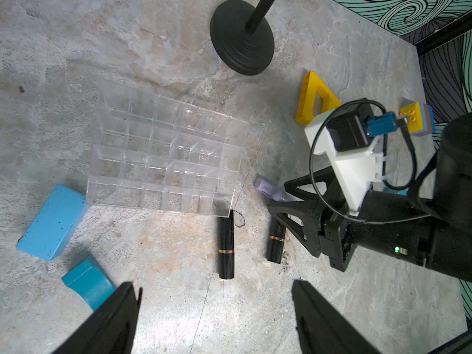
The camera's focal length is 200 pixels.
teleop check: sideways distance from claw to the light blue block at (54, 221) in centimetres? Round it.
Left 14 centimetres

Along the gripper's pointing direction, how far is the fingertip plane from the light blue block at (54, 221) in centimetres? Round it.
8 centimetres

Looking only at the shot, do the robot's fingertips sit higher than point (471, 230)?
No

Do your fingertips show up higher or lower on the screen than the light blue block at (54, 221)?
Lower

